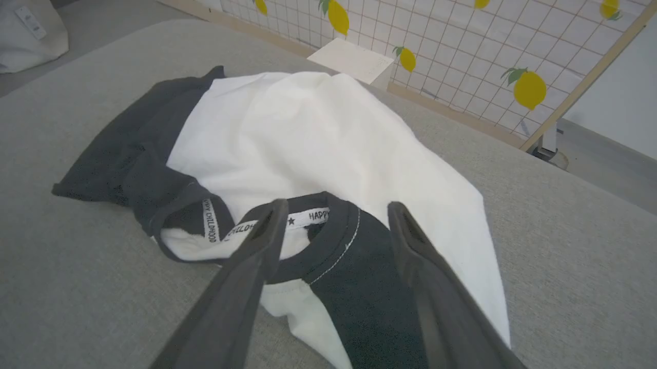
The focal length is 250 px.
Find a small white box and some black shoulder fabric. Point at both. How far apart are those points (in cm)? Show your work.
Small white box: pixel (354, 62), depth ≈ 77.0 cm
Black shoulder fabric: pixel (369, 287), depth ≈ 15.8 cm
Difference in the image plane ≈ 43.6 cm
Depth difference = 77.0 - 15.8 = 61.2 cm
Distance = √(difference in the image plane² + depth difference²) = √(43.6² + 61.2²) = 75.1 cm
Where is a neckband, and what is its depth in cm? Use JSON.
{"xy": [333, 217], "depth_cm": 16.7}
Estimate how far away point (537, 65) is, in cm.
59.5
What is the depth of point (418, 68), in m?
0.77
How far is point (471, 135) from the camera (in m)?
0.30
